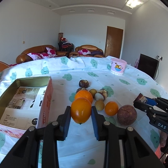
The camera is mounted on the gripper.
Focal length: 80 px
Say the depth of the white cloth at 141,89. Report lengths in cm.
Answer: About 32 centimeters
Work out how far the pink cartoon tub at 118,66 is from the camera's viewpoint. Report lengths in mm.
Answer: About 409 millimeters
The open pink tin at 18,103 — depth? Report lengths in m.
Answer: About 0.17 meters
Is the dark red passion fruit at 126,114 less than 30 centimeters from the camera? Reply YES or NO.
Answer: YES
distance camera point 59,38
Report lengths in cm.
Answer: About 360 centimeters
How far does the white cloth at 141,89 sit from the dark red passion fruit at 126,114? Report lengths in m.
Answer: About 0.27 meters
